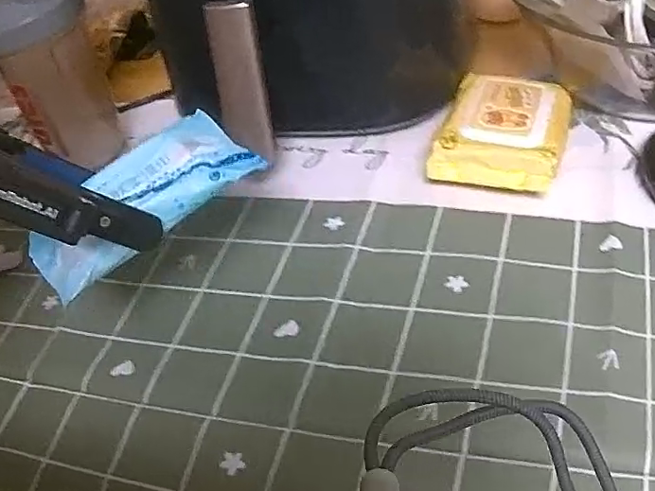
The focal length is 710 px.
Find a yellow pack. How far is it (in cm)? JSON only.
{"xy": [501, 135], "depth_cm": 47.6}
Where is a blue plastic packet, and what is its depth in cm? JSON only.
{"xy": [190, 161], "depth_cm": 34.1}
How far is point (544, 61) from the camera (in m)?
0.605
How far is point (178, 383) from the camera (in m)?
0.419
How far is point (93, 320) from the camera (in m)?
0.464
